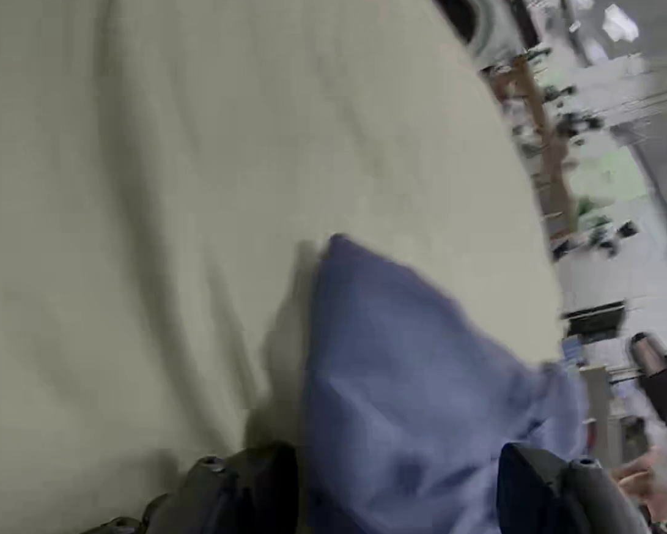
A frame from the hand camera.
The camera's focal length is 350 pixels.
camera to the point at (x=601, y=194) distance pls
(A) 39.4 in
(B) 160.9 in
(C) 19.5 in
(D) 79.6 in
(B)

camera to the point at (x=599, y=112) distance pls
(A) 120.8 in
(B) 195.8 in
(B)

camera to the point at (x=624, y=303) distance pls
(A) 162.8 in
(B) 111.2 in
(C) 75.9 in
(A)

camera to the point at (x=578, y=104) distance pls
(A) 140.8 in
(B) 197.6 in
(B)

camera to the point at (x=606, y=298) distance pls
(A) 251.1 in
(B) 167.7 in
(B)

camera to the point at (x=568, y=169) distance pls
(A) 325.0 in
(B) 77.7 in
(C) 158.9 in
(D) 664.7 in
(C)

